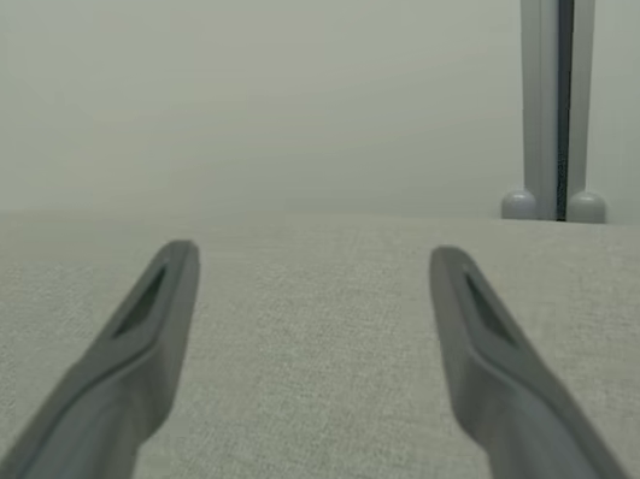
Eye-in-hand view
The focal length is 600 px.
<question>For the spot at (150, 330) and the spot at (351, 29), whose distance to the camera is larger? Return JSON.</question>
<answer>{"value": "spot at (351, 29)"}</answer>
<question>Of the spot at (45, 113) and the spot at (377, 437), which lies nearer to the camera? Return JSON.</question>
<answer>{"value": "spot at (377, 437)"}</answer>
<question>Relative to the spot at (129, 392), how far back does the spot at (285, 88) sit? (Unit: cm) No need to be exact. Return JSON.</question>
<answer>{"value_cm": 64}</answer>
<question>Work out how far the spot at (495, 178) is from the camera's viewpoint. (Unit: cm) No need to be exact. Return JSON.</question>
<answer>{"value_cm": 67}</answer>
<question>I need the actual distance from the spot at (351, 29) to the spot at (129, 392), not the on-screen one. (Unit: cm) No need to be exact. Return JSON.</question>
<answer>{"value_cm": 62}</answer>
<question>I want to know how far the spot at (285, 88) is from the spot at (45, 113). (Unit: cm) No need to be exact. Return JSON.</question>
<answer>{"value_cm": 43}</answer>
